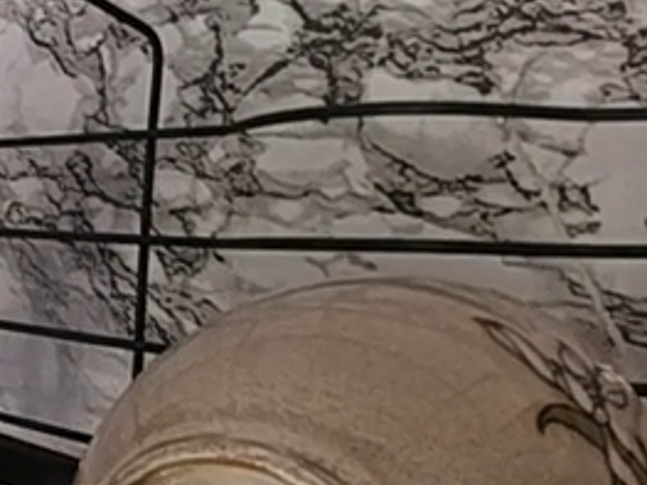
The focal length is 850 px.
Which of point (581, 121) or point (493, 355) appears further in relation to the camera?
point (581, 121)

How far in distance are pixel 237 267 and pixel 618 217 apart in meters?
0.10

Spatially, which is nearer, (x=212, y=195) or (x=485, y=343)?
(x=485, y=343)

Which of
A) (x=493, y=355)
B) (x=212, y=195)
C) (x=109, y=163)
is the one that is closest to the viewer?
(x=493, y=355)

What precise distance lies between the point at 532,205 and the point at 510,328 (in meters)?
0.06

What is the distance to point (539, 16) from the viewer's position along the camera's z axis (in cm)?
18.9

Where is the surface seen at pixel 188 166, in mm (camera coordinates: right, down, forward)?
(-38, -21, 233)

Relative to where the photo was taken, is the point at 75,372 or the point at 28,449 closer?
the point at 28,449

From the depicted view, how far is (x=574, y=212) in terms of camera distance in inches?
7.08

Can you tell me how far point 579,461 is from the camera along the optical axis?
0.375 ft

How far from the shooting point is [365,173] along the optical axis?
206mm

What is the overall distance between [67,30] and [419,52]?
12.8 centimetres

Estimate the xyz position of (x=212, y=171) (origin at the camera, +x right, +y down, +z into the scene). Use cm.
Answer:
(-3.0, -1.9, 22.9)

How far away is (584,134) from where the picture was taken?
18.1 centimetres

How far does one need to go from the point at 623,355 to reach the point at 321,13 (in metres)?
0.12

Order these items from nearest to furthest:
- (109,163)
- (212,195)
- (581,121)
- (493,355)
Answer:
(493,355) → (581,121) → (212,195) → (109,163)

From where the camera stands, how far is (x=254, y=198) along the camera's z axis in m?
0.22

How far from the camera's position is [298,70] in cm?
22.0

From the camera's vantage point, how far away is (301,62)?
219 mm

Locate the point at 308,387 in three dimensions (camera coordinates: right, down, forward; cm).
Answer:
(-0.2, 2.0, 11.4)

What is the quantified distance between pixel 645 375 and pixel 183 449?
0.336ft

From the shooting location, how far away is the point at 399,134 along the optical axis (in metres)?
0.20

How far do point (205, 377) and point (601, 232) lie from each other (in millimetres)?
97
